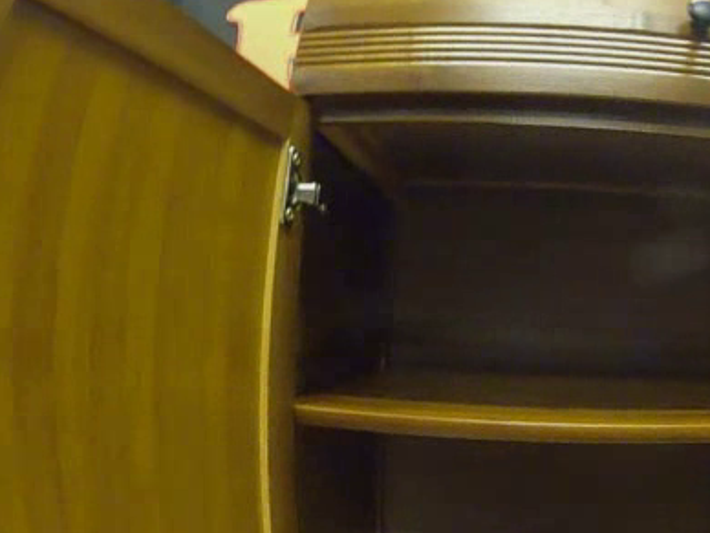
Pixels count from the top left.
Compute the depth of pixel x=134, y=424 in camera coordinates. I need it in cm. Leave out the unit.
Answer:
24.3
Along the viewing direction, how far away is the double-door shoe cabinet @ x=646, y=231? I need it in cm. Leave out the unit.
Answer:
61.7
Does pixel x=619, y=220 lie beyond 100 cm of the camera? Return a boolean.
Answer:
False
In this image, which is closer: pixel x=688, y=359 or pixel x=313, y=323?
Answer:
pixel x=313, y=323
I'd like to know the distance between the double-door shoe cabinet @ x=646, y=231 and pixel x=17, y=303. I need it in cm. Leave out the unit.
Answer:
63.3
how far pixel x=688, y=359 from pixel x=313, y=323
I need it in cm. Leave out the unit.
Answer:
46.6
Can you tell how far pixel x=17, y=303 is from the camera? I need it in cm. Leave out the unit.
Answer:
18.4
